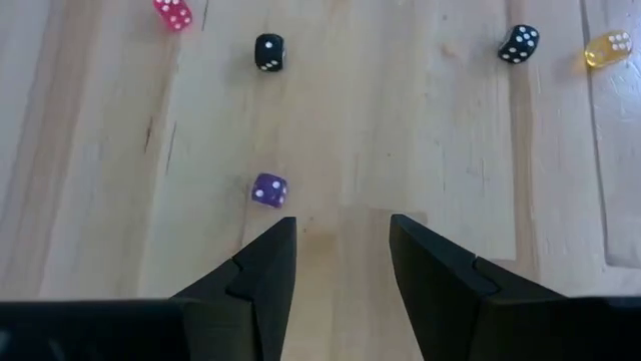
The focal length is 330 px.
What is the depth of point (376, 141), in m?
0.165
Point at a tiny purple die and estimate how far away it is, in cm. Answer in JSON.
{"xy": [270, 185], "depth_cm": 14.7}
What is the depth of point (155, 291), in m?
0.149
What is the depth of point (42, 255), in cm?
15.1
